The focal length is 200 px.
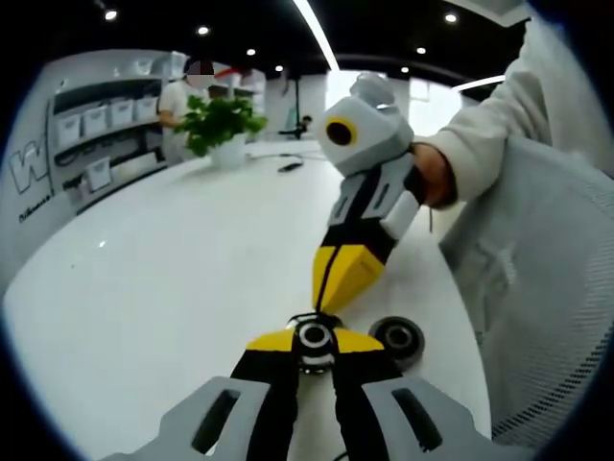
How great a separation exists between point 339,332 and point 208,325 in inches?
4.33

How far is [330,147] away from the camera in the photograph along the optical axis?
0.564 ft

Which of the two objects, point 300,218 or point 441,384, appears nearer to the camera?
point 441,384

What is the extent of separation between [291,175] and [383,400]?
21.94 inches

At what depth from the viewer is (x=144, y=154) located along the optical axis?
1707 millimetres

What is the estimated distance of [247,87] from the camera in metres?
2.97

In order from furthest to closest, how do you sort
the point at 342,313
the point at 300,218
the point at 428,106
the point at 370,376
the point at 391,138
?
the point at 428,106 → the point at 300,218 → the point at 342,313 → the point at 391,138 → the point at 370,376

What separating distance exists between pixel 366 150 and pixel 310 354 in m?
0.16

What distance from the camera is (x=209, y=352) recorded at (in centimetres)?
12.1

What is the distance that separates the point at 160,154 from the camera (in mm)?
1947

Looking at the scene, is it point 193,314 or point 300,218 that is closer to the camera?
point 193,314

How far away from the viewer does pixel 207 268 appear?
0.21 m

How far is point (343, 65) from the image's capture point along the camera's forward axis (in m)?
3.58

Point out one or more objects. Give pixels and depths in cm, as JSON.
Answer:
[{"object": "wheel", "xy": [315, 335], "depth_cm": 12.6}]

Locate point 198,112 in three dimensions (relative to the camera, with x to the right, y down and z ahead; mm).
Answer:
(-418, -456, 568)

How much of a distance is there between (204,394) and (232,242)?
0.22m

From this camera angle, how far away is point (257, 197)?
0.40 m

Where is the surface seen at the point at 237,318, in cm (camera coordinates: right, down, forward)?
(-6.1, 6.8, 15.2)
